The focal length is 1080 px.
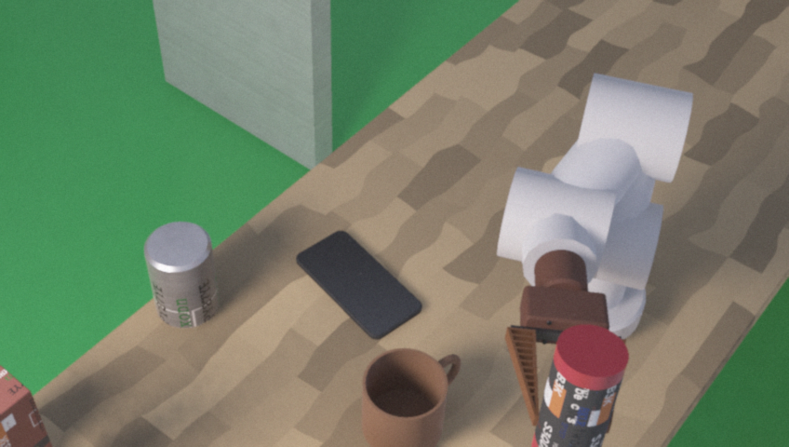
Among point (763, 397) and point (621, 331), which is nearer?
point (621, 331)

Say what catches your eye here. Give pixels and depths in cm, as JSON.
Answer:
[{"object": "mug", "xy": [406, 396], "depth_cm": 119.4}]

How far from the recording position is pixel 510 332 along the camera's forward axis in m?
0.99

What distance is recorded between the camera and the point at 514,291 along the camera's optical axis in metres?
1.30

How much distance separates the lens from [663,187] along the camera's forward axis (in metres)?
1.43

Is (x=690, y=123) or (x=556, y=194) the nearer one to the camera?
(x=556, y=194)

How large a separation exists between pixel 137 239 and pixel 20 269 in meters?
0.24

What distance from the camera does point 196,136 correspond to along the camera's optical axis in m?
2.49

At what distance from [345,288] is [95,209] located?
3.939 ft

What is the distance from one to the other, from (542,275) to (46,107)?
71.05 inches

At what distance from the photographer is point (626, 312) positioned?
1.24 metres

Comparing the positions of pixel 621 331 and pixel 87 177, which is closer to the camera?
pixel 621 331

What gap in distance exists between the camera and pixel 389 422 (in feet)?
3.60

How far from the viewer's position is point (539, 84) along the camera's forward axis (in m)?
1.56

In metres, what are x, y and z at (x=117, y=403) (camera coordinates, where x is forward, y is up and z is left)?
(1.180, -0.197, 0.303)

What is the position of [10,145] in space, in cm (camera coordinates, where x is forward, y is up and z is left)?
(245.1, 17.6, 87.2)

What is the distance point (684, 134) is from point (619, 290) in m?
0.21

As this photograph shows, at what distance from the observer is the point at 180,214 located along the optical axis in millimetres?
2327
